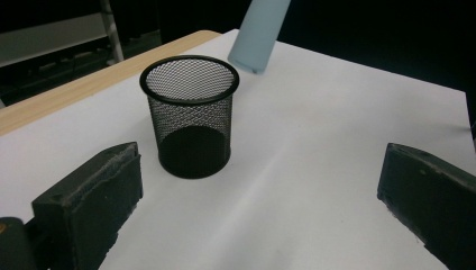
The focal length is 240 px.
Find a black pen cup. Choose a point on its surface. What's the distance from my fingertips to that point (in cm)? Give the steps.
Where the fingertips would meet: at (258, 151), depth ≈ 11.4 cm
Black pen cup: at (189, 82), depth ≈ 26.4 cm
Ahead = object depth - fingertip depth = 26.4 - 11.4 = 15.0 cm
Right of the fingertips ≈ -6.2 cm
Down from the fingertips ≈ -6.4 cm
Distance = √(ahead² + right² + down²) = √(15.0² + (-6.2)² + (-6.4)²) = 17.4 cm
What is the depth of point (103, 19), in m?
1.59
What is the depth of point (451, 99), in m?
0.42
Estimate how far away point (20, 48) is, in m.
1.29
